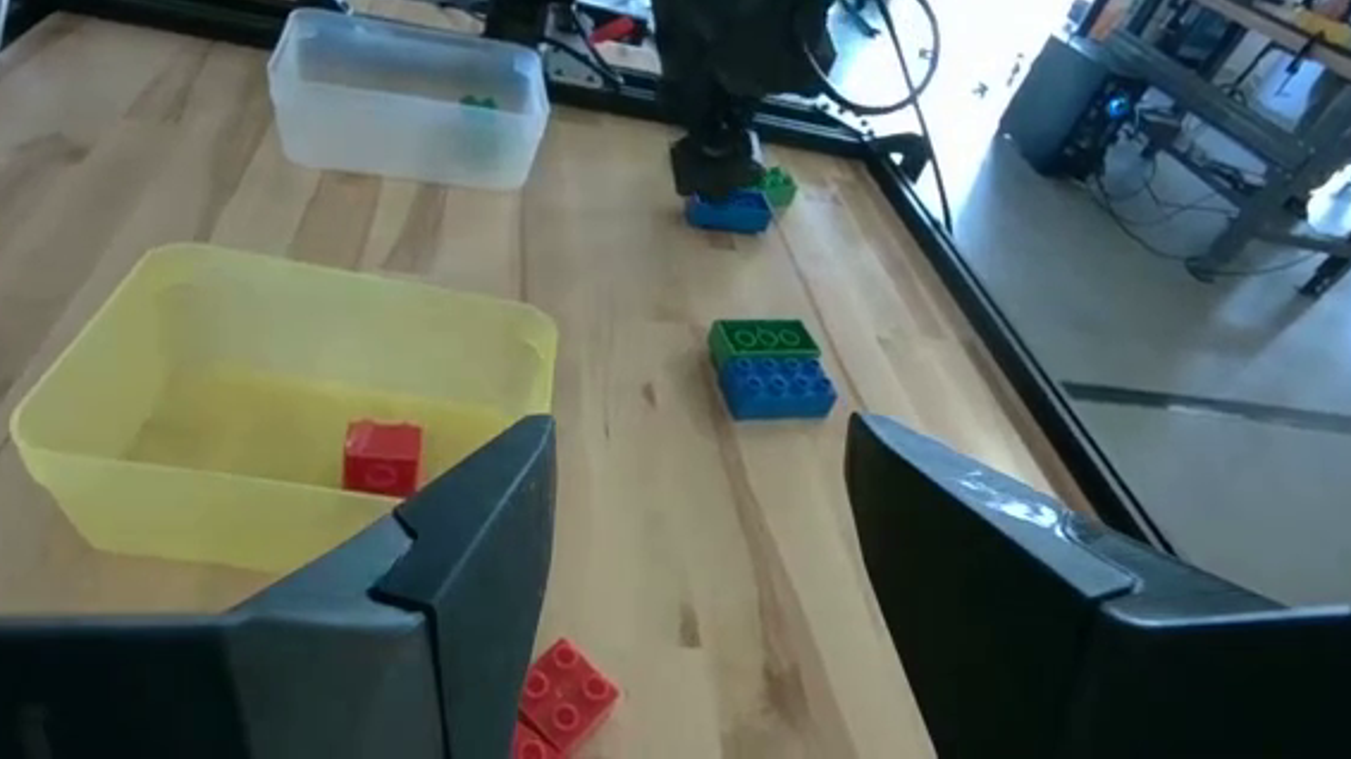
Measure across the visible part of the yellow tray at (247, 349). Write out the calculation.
Real size ≈ 13.5 cm
Opposite edges: (254, 566), (306, 265)
Size in pixels = √((306 - 254)² + (566 - 265)²) = 305 px
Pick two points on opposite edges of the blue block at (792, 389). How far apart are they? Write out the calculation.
Real size ≈ 6.8 cm
Opposite edges: (722, 389), (834, 389)
Size in pixels = 834 - 722 = 112 px
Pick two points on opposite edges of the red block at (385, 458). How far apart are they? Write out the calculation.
Real size ≈ 3.1 cm
Opposite edges: (344, 455), (417, 461)
Size in pixels = √((417 - 344)² + (461 - 455)²) = 73 px
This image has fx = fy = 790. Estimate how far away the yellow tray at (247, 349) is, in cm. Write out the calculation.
Depth = focal length · real size / size in pixels = 790 · 13.5 / 305 = 35.0 cm
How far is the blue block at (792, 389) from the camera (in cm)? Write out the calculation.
Depth = focal length · real size / size in pixels = 790 · 6.8 / 112 = 48.0 cm
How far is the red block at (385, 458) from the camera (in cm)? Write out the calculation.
Depth = focal length · real size / size in pixels = 790 · 3.1 / 73 = 33.5 cm
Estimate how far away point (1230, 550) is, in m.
1.76
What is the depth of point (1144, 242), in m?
3.05
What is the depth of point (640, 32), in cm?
83.1
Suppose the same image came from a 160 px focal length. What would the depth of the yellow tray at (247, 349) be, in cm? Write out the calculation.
Depth = focal length · real size / size in pixels = 160 · 13.5 / 305 = 7.1 cm
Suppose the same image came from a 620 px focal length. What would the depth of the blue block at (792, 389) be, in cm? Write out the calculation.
Depth = focal length · real size / size in pixels = 620 · 6.8 / 112 = 37.6 cm
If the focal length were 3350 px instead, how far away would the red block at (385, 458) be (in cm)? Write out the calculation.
Depth = focal length · real size / size in pixels = 3350 · 3.1 / 73 = 142.3 cm
